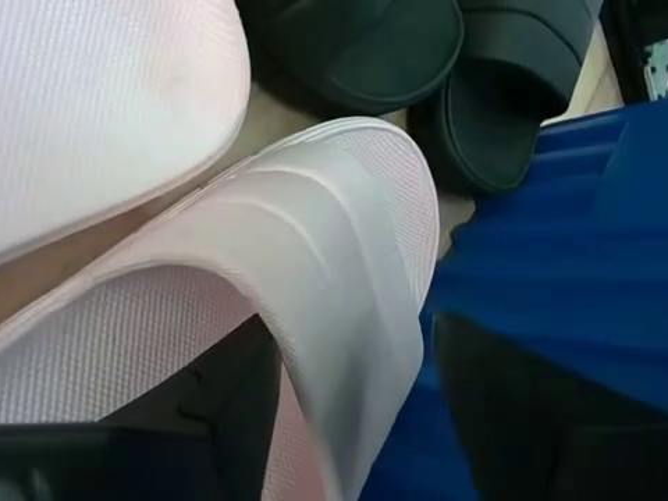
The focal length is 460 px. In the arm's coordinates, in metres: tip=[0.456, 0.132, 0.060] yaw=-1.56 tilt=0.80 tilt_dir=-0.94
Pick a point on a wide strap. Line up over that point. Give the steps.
Wide strap: at (343, 265)
Going straight down, the gripper lands at: (342, 322)
Gap right in the picture ≈ 0.004 m
Gap up in the picture ≈ 0.015 m
Picture right, in the arm's axes = (cos(yaw), sin(yaw)) = (cos(-1.56), sin(-1.56)) = (0.011, -1.000)
Picture up, in the arm's axes = (-sin(yaw), cos(yaw)) = (1.000, 0.011)
Move = gap right * picture right + gap up * picture up = 0.004 * (0.011, -1.000) + 0.015 * (1.000, 0.011) = (0.015, -0.004) m
New position = tip + move = (0.456, 0.132) + (0.015, -0.004) = (0.471, 0.128) m
Length of the move = sqrt(0.015^2 + (-0.004)^2) = 0.016 m
Lined up already (within 0.02 m)? 0.016 < 0.02, so yes
